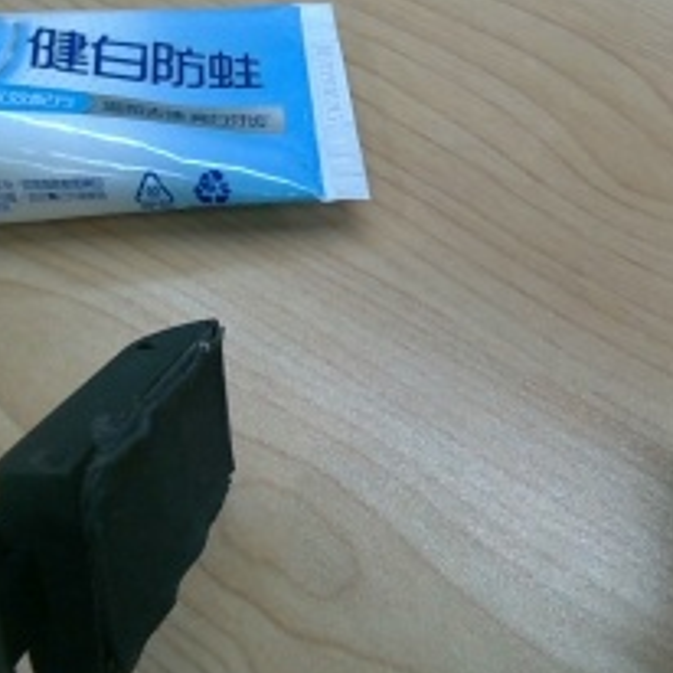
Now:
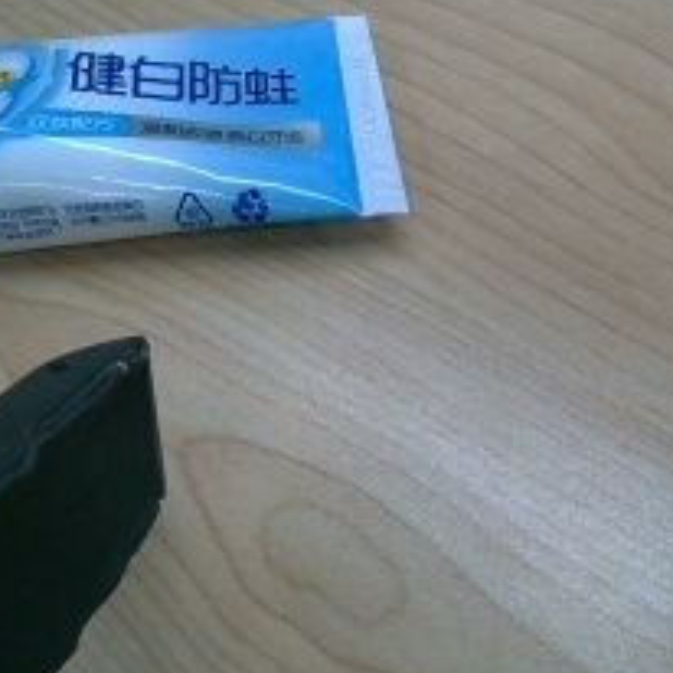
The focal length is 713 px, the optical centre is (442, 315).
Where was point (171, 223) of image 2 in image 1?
[131, 203]
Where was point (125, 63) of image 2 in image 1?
[87, 41]
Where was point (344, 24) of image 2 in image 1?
[310, 11]
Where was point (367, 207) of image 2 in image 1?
[328, 193]
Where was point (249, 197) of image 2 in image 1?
[211, 179]
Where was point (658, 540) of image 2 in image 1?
[603, 519]
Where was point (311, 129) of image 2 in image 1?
[275, 113]
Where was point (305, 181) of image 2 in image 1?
[267, 165]
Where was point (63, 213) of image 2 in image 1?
[20, 189]
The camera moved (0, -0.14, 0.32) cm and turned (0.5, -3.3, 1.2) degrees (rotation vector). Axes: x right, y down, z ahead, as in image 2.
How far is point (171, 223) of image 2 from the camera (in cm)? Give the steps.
In image 1: (131, 203)
Lens distortion: small
With the camera's turn undone = (131, 203) rotated by (-0.5, 3.3, -1.2) degrees = (177, 218)
Disparity in x = 177 - 171 = 6 px, too small to triangulate
Depth ~ 13.1 cm
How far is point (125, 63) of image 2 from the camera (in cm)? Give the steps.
In image 1: (87, 41)
Lens distortion: small
With the camera's turn undone = (87, 41) rotated by (-0.5, 3.3, -1.2) degrees = (133, 62)
Disparity in x = 133 - 125 = 8 px, too small to triangulate
Depth ~ 13.9 cm
